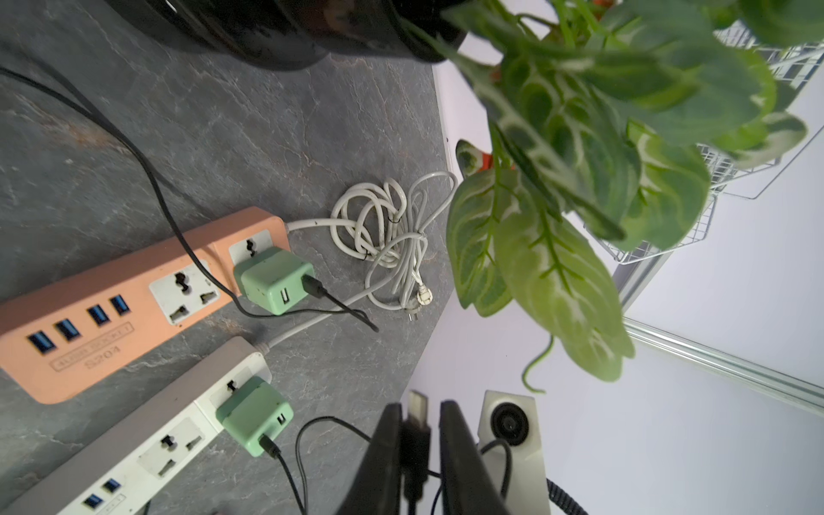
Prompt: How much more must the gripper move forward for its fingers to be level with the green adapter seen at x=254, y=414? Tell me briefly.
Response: 9.3 centimeters along the approach axis.

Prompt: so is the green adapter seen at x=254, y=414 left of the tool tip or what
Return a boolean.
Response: true

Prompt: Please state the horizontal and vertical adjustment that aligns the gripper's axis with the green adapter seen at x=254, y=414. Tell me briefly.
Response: Move 13.2 centimeters to the left and 12.9 centimeters down.

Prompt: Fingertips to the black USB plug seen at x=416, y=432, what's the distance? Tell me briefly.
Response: Around 1.9 centimeters, I'd say.

